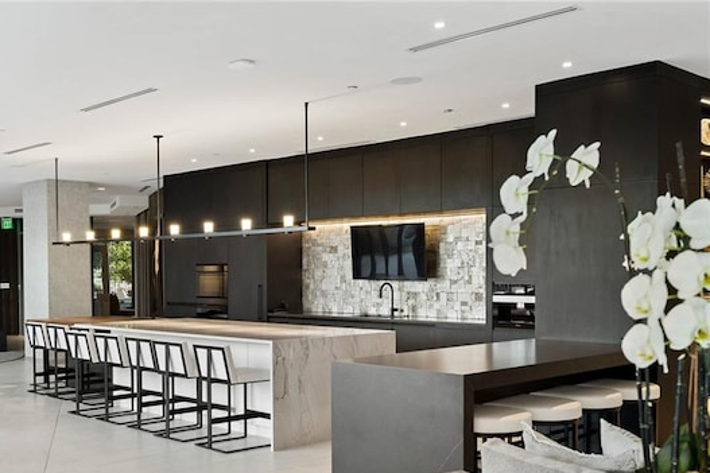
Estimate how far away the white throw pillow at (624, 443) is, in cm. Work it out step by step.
Edge pixels: (600, 419), (642, 466)
True span ≈ 22.8 cm
Apparent span = √((642 - 600)² + (466 - 419)²) = 63 px
Focal length ≈ 760 px
Distance from the camera = focal length × true span / apparent span = 760 × 22.8 / 63 = 275.0 cm
